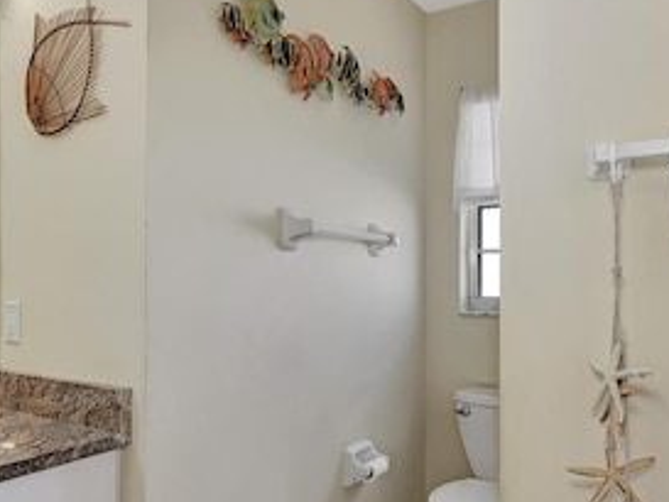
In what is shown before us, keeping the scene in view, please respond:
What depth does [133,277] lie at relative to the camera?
139 centimetres

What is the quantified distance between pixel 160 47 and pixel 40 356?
2.80 feet

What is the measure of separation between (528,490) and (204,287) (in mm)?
902

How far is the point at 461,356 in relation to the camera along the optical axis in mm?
2662

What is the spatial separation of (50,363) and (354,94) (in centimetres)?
136

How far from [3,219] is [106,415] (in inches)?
26.6

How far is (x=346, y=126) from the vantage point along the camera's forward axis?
218cm

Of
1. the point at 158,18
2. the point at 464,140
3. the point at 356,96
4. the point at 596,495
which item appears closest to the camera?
the point at 596,495

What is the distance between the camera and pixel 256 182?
68.5 inches

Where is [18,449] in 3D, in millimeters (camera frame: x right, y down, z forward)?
(-672, 422, 1223)

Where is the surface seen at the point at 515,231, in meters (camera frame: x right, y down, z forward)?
(0.31, -0.03, 1.05)

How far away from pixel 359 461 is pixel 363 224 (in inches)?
34.0

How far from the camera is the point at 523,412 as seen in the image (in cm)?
103

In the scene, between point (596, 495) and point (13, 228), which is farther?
point (13, 228)

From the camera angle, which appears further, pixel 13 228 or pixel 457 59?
pixel 457 59

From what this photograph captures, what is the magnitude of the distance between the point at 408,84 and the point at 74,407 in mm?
1879

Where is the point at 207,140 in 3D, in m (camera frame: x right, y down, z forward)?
(-0.33, -0.28, 1.57)

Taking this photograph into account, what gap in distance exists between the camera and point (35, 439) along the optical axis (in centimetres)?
130

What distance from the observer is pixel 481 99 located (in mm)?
2640

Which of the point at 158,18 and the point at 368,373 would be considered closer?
the point at 158,18

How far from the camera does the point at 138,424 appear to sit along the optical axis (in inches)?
53.9

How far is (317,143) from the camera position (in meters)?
2.02

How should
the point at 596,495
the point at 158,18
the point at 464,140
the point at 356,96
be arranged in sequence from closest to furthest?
the point at 596,495
the point at 158,18
the point at 356,96
the point at 464,140
